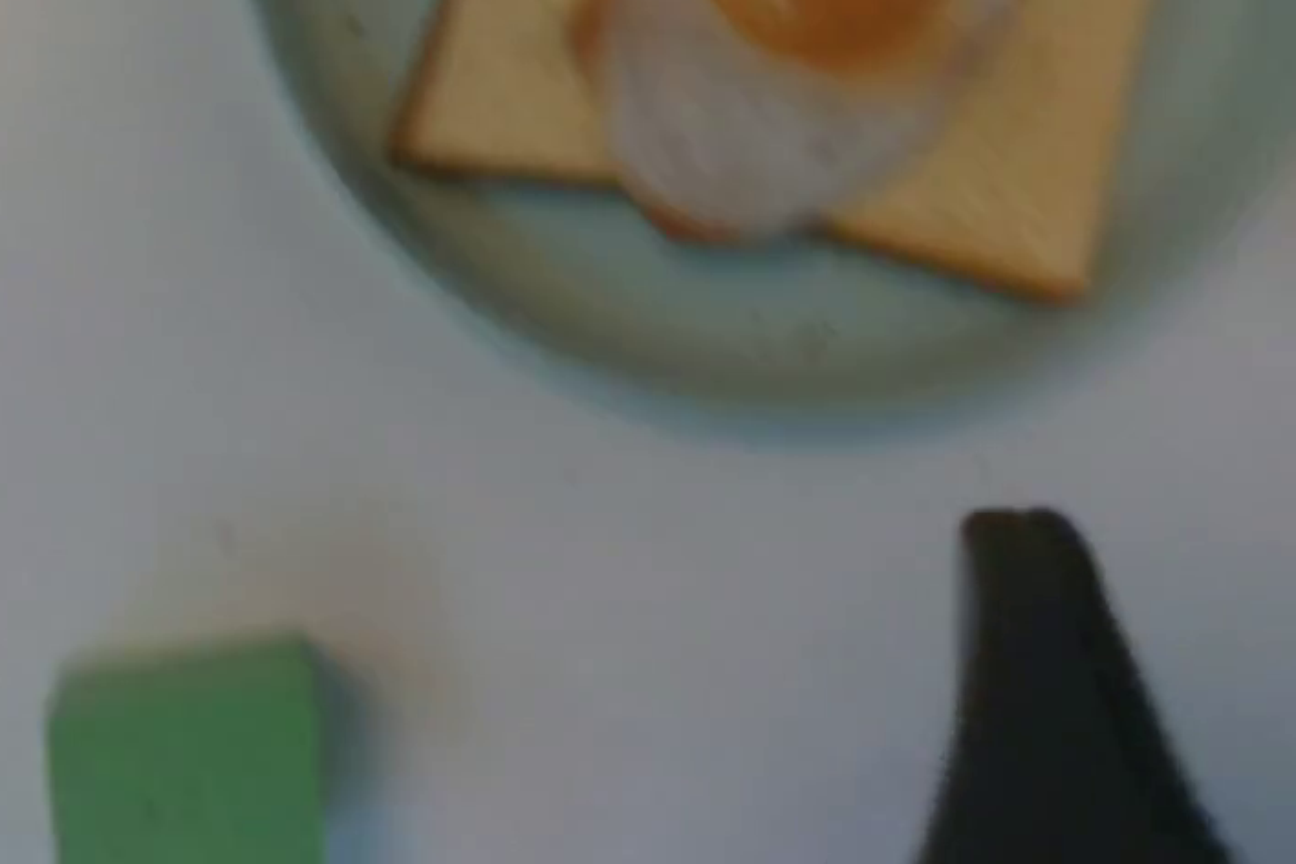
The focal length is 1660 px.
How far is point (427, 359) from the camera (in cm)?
26.3
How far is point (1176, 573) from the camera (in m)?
0.304
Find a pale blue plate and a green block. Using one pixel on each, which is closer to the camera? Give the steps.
Pale blue plate: pixel (810, 326), depth ≈ 27.3 cm
Green block: pixel (183, 729), depth ≈ 21.9 cm
Compare the depths: 21.9 < 27.3
Closer to the camera: green block
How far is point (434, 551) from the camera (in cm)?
26.2
